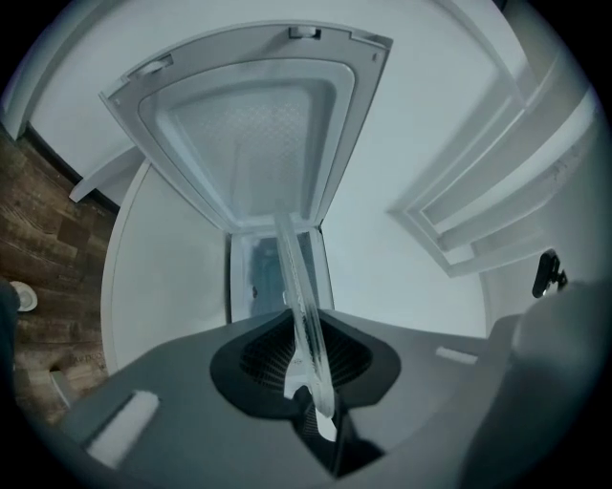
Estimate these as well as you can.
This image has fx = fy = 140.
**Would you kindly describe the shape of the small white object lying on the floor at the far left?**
Round

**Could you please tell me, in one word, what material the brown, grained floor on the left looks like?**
Wood

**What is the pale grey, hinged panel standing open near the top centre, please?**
An open lid

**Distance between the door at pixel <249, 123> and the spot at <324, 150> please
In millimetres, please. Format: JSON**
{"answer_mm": 88}

